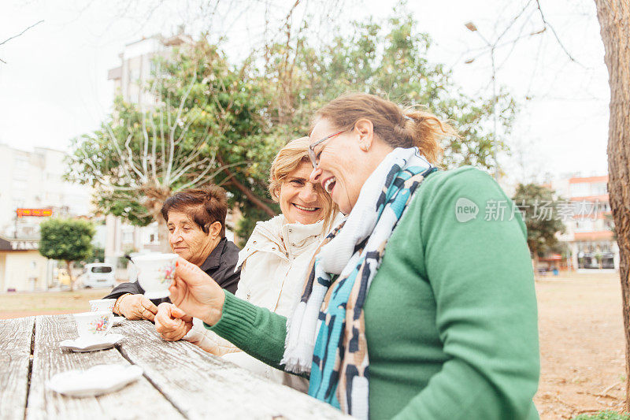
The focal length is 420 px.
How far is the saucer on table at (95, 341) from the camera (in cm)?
158.4
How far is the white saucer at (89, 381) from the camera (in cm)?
103.2
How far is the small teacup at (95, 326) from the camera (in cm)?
158.6
